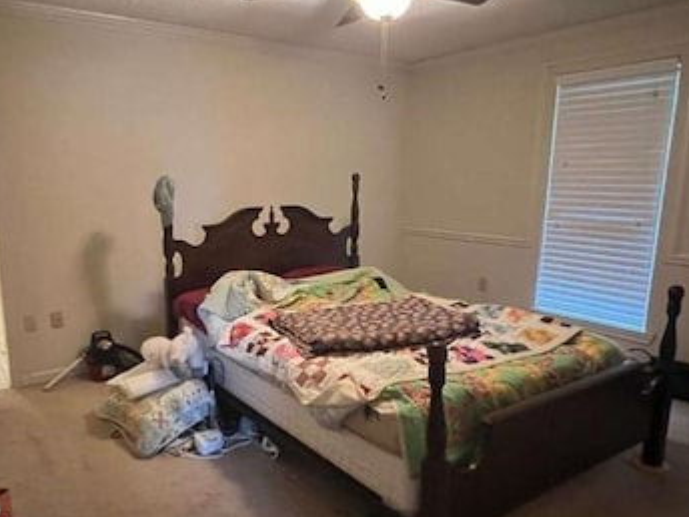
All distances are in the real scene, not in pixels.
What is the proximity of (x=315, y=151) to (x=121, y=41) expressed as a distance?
1751mm

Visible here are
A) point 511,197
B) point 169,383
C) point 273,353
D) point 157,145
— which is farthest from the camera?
point 511,197

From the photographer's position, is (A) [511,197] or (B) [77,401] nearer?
(B) [77,401]

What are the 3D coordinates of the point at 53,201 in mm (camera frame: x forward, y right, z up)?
(3272, -1935, 375)

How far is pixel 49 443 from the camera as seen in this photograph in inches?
101

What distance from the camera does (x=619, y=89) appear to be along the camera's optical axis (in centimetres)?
392

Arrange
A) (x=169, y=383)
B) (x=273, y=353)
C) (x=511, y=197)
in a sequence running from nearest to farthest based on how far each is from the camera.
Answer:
(x=273, y=353) → (x=169, y=383) → (x=511, y=197)

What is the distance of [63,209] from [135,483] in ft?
6.39

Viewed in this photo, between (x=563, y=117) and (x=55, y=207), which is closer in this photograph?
(x=55, y=207)

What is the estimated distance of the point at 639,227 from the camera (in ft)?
12.7

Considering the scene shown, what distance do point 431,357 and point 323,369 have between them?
1.96 feet

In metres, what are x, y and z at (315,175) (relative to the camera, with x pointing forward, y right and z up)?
(4.58, -0.29, 0.70)

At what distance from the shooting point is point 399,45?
14.4 feet

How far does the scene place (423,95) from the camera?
16.5 ft

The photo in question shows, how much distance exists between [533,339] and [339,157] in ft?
8.63

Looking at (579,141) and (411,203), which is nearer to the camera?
(579,141)

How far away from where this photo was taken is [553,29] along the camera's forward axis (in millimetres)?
4058

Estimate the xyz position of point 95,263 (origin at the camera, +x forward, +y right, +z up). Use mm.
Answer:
(3485, -1754, -38)

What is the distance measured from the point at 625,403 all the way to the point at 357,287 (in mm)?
1527

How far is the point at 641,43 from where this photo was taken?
3769 millimetres

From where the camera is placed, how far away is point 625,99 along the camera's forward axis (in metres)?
3.90

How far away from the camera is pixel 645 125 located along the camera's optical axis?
382 centimetres

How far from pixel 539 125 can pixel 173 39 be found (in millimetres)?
2765
